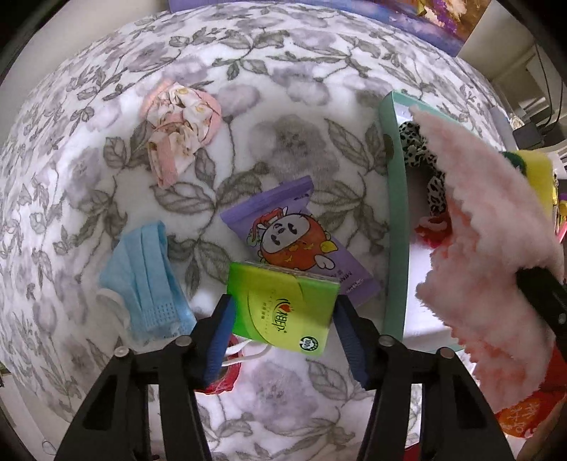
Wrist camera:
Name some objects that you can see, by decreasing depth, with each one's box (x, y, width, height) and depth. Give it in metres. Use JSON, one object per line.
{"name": "green storage box", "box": [378, 91, 81, 260], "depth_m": 0.155}
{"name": "leopard print scrunchie", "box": [399, 121, 48, 95], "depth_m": 0.139}
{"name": "purple snack package", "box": [221, 176, 159, 130], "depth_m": 0.137}
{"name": "pink floral scrunchie", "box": [142, 80, 79, 108], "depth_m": 0.129}
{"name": "blue face mask", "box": [99, 222, 97, 121], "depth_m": 0.111}

